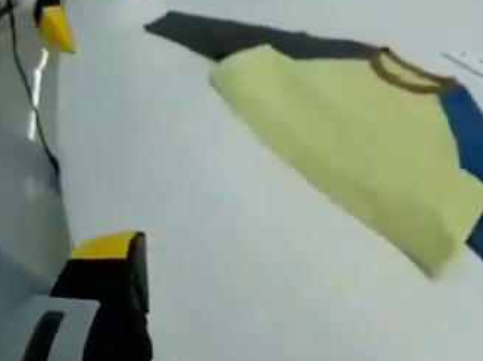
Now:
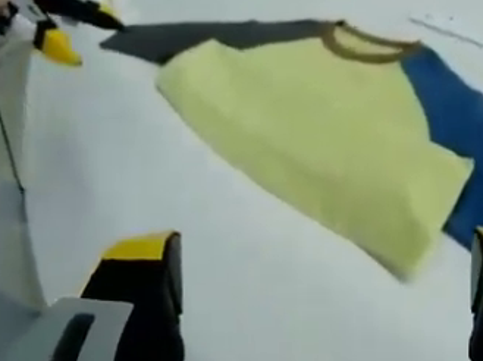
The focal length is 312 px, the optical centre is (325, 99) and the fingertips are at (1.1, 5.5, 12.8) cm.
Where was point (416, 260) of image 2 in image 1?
[444, 263]
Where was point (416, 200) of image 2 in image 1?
[446, 214]
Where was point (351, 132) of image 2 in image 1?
[394, 151]
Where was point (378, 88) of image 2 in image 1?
[416, 115]
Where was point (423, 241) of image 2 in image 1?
[450, 248]
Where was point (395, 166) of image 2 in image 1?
[430, 185]
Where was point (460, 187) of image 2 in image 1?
[482, 209]
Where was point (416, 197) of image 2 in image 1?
[446, 212]
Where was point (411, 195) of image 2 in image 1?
[442, 210]
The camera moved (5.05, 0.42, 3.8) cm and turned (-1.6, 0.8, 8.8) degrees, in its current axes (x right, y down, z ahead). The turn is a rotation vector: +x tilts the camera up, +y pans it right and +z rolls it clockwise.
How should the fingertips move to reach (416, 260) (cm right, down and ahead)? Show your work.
Same point in image 1: (444, 263)
Lens distortion: too large to triangulate
Estimated depth ≈ 17.8 cm
Right of the camera ≈ 5.9 cm
Down from the camera ≈ 10.5 cm
Offset = (right, down, depth) - fingertips = (5.9, 10.5, 17.8) - (1.1, 5.5, 12.8) = (4.8, 5.0, 5.0) cm
Is that point where the fingertips would close? no
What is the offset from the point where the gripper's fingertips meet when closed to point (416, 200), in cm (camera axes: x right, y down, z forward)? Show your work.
Same point in image 1: (446, 214)
Lens distortion: too large to triangulate
Estimated depth ≈ 20.5 cm
Right of the camera ≈ 6.4 cm
Down from the camera ≈ 7.1 cm
Offset = (right, down, depth) - fingertips = (6.4, 7.1, 20.5) - (1.1, 5.5, 12.8) = (5.3, 1.6, 7.7) cm
Is that point where the fingertips would close? no
